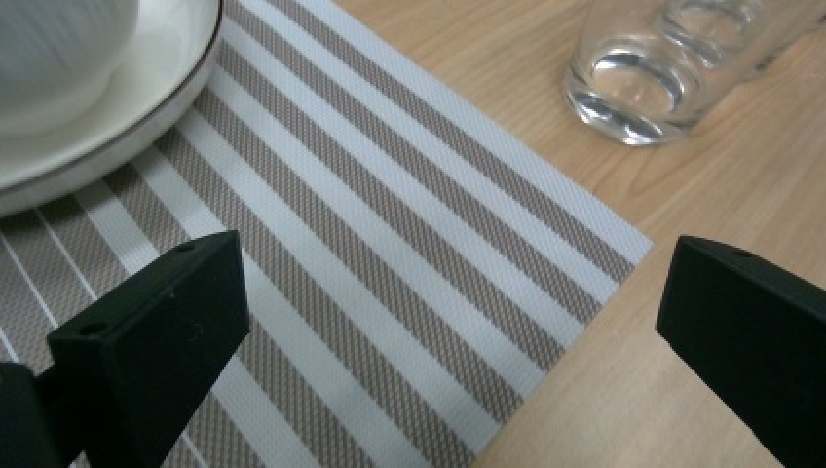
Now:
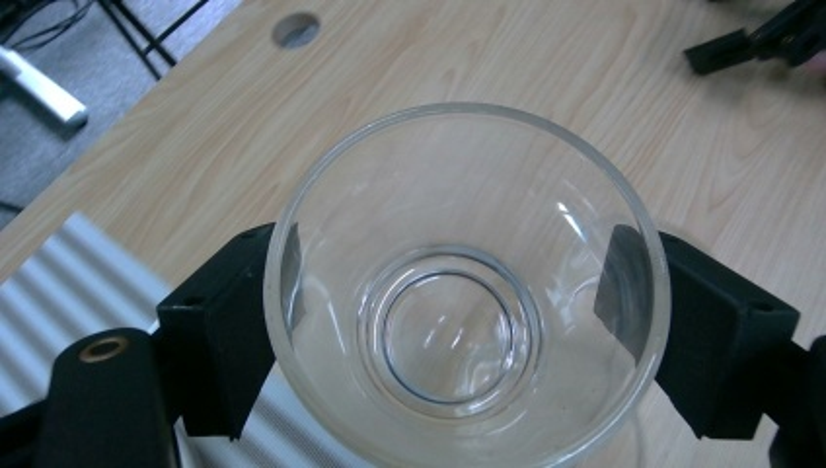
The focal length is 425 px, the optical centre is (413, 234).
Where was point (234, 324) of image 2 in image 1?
on the gripper
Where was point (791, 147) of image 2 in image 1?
out of view
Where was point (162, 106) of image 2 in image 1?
out of view
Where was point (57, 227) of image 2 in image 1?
out of view
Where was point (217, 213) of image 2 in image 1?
out of view
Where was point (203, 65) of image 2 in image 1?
out of view
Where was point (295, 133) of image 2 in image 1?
out of view
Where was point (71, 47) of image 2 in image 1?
out of view
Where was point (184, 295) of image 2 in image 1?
on the gripper
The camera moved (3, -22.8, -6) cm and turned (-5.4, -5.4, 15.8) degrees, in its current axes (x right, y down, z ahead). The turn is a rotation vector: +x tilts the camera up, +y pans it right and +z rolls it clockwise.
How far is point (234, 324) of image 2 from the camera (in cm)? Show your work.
Match in image 1: it moves with the camera, so can't triangulate
Depth ~ 7.4 cm
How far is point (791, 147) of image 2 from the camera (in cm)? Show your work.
Match in image 1: out of view, so can't triangulate
Depth ~ 29.2 cm
